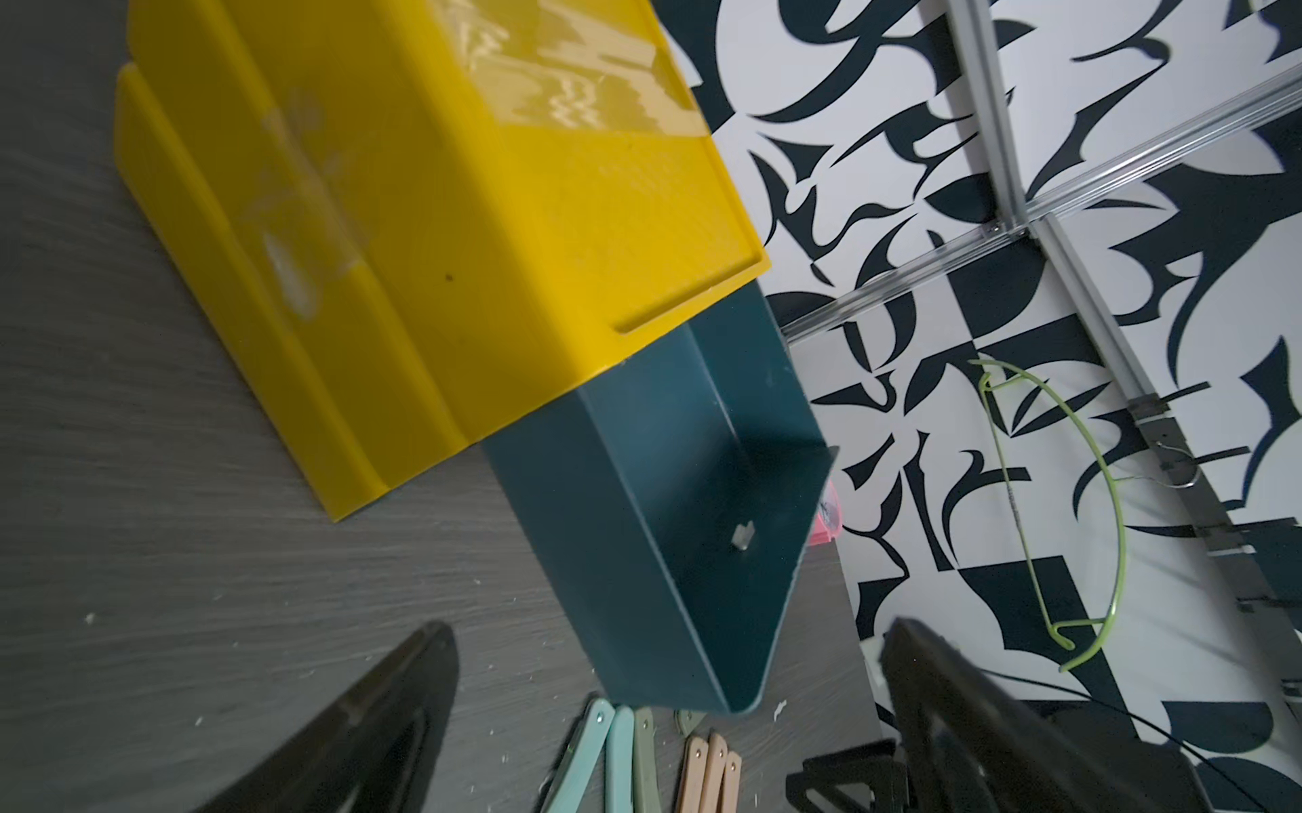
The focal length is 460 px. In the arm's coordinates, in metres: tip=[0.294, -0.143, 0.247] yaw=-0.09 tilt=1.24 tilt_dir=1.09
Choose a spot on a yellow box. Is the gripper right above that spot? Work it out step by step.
Yellow box: pixel (431, 188)
Going straight down, the gripper lands at: (306, 691)
Gap right in the image ≈ -0.066 m (measured parallel to the ground, though from here the point appears right of the landing spot)
Gap up in the image ≈ 0.109 m
Image right, in the arm's axes = (cos(yaw), sin(yaw)) = (cos(-0.09), sin(-0.09)) = (0.996, -0.090)
Image up, in the arm's axes = (-sin(yaw), cos(yaw)) = (0.090, 0.996)
Move = gap right × image right + gap up × image up = -0.066 × (0.996, -0.090) + 0.109 × (0.090, 0.996) = (-0.056, 0.115) m
Goal = tip + move = (0.294, -0.143) + (-0.056, 0.115) = (0.238, -0.028) m
Distance to move = √((-0.056)² + 0.115²) = 0.128 m
Lined up (within 0.02 m)? 0.128 ≥ 0.02, so no
